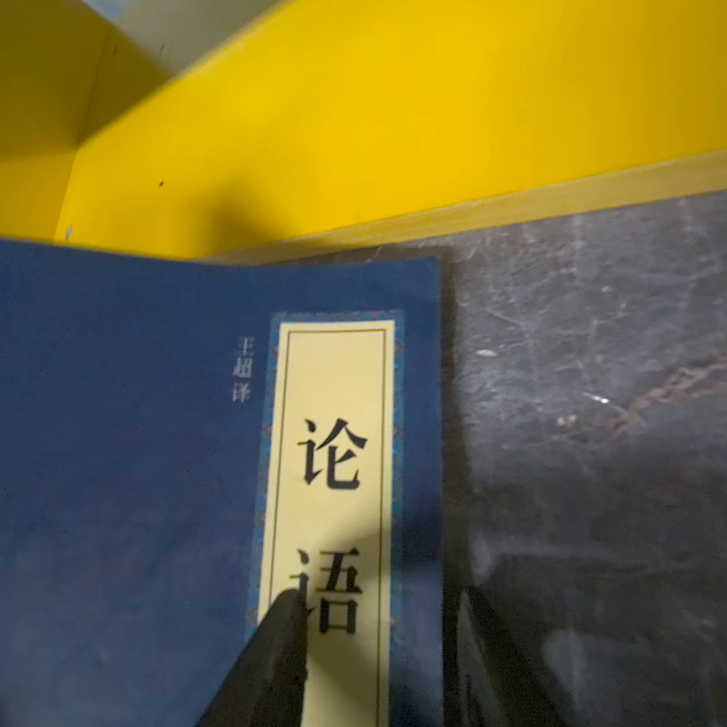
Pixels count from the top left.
- If only the right half of the picture were blacked out, would the navy book be mostly blacked out too?
- No.
- With a left-right mirroring error, which side of the gripper would the navy book show up on in the camera image, right or left?
- Right.
